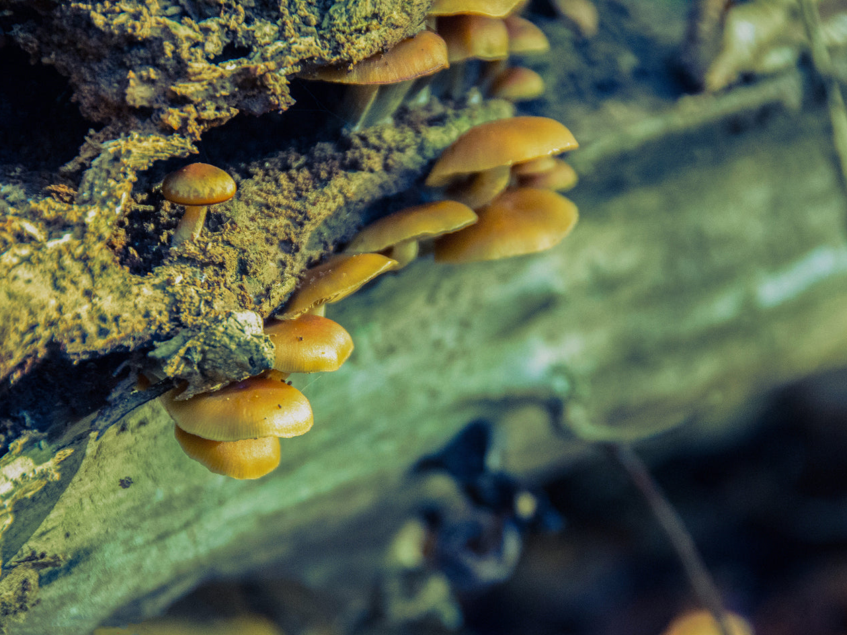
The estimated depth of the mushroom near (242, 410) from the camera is 15 cm.
